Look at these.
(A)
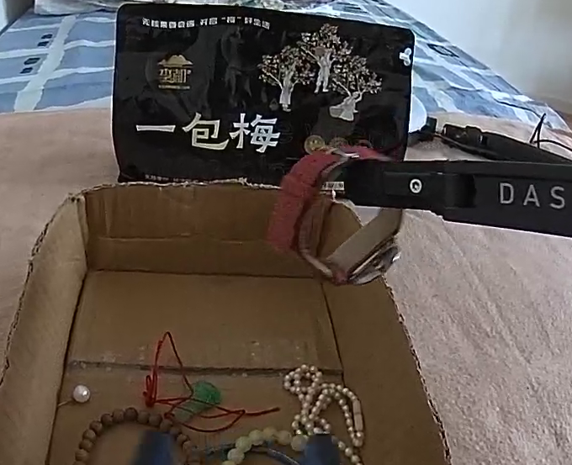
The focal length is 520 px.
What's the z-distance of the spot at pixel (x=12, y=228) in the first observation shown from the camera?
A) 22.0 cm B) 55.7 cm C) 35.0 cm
C
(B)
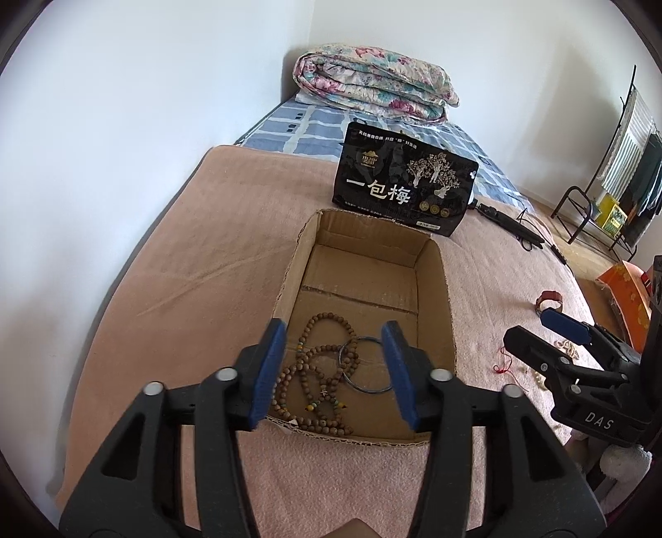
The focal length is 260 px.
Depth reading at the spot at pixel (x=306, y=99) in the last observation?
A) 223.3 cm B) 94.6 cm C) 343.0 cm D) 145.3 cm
B
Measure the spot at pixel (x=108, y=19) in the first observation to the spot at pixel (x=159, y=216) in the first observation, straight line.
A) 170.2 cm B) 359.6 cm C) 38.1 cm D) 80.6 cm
D
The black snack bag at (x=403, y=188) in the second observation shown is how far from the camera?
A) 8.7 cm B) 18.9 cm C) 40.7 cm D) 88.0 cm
C
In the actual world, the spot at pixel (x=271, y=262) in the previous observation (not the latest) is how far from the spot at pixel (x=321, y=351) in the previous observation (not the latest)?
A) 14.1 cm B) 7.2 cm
B
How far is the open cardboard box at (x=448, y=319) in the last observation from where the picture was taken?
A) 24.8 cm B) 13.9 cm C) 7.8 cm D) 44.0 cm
A
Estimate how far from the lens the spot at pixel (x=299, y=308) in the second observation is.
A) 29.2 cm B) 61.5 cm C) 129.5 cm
A
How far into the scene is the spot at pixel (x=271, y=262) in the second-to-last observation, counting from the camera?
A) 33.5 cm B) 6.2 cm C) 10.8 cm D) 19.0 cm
A
